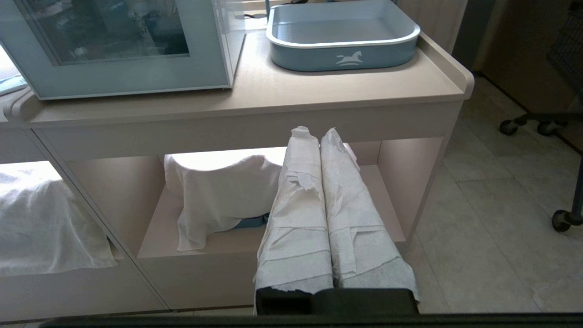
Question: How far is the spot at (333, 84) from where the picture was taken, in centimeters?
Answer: It's roughly 59.4 cm from the lens.

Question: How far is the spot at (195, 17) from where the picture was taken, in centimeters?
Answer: It's roughly 49.5 cm from the lens.

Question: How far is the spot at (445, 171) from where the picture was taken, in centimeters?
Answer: It's roughly 161.7 cm from the lens.

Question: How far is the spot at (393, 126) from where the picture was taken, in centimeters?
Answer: It's roughly 59.4 cm from the lens.

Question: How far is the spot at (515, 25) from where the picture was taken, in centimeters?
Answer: It's roughly 204.4 cm from the lens.

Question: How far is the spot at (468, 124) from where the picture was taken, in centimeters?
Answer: It's roughly 189.2 cm from the lens.

